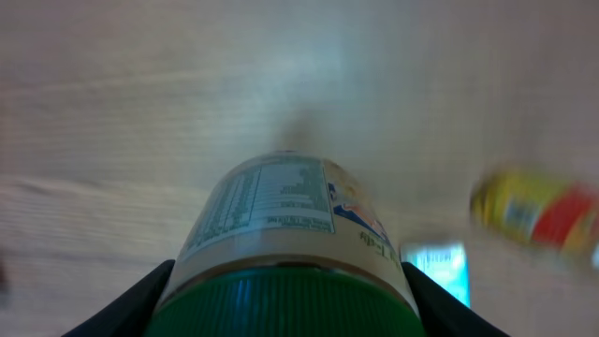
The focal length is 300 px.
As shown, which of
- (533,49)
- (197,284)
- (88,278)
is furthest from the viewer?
(88,278)

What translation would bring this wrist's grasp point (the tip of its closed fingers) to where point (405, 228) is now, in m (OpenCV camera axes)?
(0.104, 0.025, 0.196)

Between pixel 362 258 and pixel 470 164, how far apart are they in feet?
0.85

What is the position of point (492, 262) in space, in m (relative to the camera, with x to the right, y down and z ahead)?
(0.192, 0.094, 0.296)

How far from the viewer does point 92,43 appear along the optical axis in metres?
0.26

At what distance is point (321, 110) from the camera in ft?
0.89

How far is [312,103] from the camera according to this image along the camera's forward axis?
271 mm

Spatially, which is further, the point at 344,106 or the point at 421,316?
the point at 344,106

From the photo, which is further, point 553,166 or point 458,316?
point 553,166

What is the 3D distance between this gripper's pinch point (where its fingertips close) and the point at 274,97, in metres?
0.20

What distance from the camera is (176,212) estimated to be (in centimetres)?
28.8

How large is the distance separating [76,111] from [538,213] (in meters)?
0.44

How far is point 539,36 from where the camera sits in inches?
10.26

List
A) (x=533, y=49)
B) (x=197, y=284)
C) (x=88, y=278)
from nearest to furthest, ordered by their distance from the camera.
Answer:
(x=197, y=284) < (x=533, y=49) < (x=88, y=278)

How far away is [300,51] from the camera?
26.4 centimetres

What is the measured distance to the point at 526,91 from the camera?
0.27 m

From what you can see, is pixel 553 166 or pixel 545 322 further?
pixel 545 322

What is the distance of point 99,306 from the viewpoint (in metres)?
0.31

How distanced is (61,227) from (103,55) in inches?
6.65

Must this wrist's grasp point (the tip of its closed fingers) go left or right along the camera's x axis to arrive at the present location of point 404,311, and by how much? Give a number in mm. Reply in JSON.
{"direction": "right", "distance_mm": 23}

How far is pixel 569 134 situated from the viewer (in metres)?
0.27

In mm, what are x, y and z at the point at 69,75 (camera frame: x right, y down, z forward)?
(-202, -82, 268)

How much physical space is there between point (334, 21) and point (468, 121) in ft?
0.49

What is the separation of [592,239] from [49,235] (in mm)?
527

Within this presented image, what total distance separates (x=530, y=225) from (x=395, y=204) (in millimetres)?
130

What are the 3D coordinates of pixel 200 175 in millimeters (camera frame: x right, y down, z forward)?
(-89, 8, 282)

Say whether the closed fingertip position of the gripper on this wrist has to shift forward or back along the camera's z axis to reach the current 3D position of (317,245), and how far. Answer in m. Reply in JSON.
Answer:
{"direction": "back", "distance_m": 0.029}
